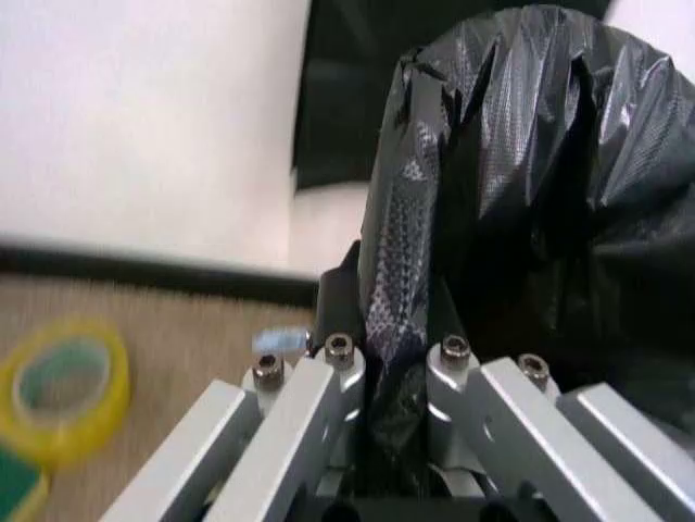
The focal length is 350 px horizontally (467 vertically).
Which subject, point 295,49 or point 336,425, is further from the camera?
point 295,49

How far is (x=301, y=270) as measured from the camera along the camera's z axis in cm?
53.9

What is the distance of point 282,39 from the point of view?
36.5cm

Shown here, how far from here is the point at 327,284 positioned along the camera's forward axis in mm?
116

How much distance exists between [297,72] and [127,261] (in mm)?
303

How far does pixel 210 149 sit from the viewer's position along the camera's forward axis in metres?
0.41

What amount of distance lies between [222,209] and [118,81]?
0.15 meters

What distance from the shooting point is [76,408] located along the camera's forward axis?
381 millimetres

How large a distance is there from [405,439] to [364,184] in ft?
1.21

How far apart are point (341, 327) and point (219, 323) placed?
47.6 centimetres

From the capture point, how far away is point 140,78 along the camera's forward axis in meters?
0.36

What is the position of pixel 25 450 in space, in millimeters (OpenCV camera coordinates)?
(-325, 142, 355)

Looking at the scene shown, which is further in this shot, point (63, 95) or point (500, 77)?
point (63, 95)

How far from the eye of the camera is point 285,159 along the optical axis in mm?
436

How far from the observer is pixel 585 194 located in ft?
0.50

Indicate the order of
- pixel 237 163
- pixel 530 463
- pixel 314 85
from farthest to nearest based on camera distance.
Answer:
pixel 237 163 > pixel 314 85 > pixel 530 463

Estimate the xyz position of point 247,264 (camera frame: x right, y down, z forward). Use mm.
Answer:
(-143, 1, 514)

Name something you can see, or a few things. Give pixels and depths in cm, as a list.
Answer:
- garbage bag [542, 163]: 14.4 cm
